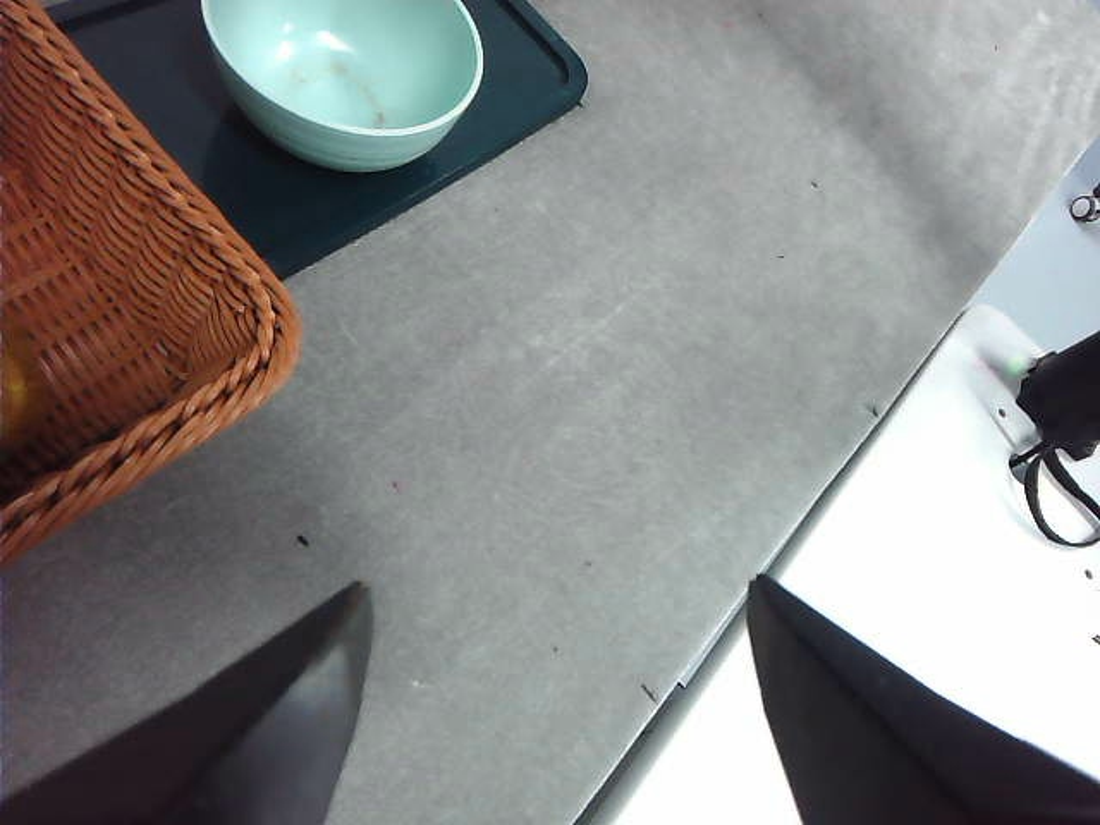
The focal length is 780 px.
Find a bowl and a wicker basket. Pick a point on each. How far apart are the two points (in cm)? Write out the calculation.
Bowl: at (356, 85), depth ≈ 40.5 cm
Wicker basket: at (162, 330), depth ≈ 30.7 cm
Offset in the image plane ≈ 14.6 cm
Depth offset = 40.5 - 30.7 = 9.8 cm
Total distance = √(offset in the image plane² + depth offset²) = √(14.6² + 9.8²) = 17.6 cm
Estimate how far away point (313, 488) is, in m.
0.32
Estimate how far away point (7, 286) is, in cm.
29.6
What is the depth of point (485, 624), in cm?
32.3
